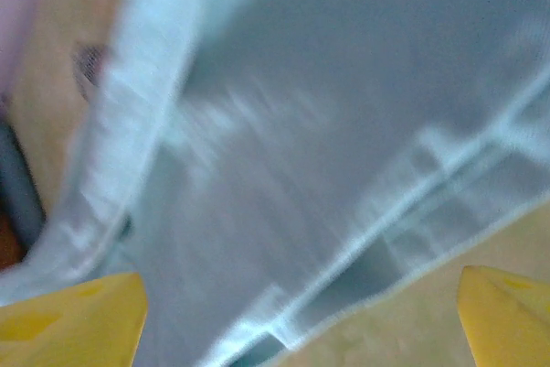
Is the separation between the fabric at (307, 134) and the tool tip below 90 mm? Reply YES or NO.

NO

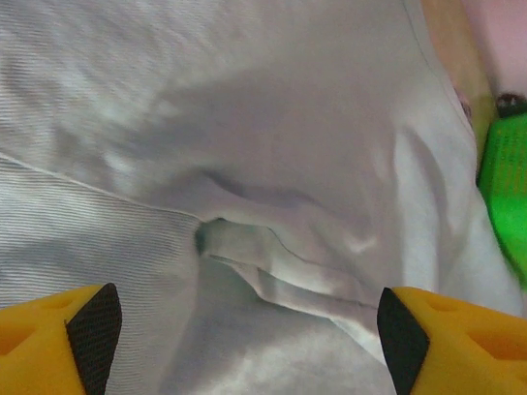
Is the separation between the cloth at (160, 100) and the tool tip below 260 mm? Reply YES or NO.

YES

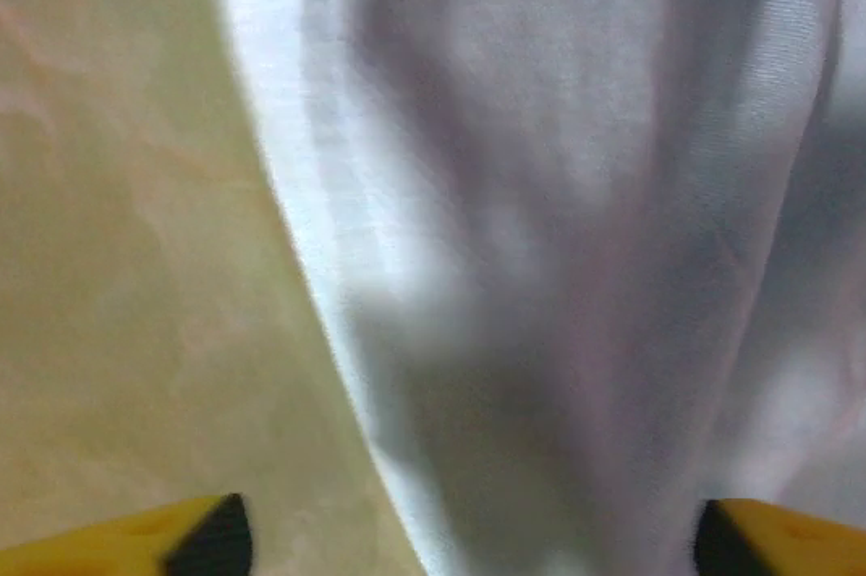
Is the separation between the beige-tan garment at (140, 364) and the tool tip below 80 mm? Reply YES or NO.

YES

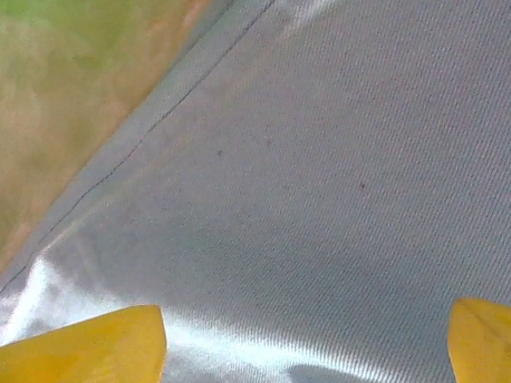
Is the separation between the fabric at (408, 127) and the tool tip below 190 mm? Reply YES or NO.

YES

